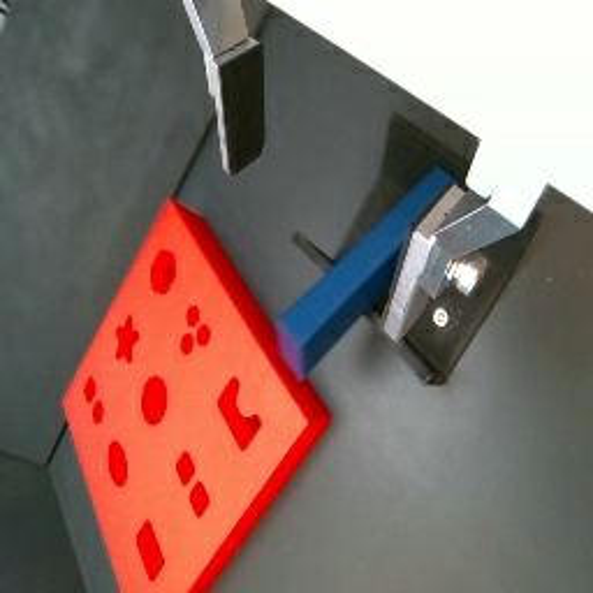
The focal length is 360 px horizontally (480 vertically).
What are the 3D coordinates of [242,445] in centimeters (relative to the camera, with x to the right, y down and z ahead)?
(-3.9, 9.2, 30.0)

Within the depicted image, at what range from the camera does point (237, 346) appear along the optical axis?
12.17 inches

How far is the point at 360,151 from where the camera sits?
0.33 meters

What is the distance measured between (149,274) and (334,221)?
0.638 feet

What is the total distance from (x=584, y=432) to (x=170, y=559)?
0.33 metres

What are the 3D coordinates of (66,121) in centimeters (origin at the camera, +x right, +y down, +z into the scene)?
(-24.6, -14.7, 39.6)

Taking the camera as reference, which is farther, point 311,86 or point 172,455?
point 311,86

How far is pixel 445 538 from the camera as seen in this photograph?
26.0 centimetres

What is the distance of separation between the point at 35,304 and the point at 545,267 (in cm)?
52.7

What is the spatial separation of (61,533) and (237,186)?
401 mm

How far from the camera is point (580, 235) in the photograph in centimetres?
24.4

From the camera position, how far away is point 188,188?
0.43 meters

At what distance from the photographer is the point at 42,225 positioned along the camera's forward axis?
1.377 feet

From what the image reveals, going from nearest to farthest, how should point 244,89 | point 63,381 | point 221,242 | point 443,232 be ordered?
point 443,232, point 244,89, point 221,242, point 63,381

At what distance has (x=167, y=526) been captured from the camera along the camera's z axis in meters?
0.32

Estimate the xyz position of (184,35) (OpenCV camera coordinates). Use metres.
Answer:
(-0.115, -0.216, 0.393)

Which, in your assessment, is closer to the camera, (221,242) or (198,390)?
(198,390)

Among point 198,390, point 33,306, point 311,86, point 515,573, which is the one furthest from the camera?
point 33,306

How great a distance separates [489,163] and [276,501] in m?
0.30

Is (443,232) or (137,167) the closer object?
(443,232)

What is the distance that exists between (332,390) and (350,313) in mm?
103

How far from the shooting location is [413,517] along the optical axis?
0.27 m

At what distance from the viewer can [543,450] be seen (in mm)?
239
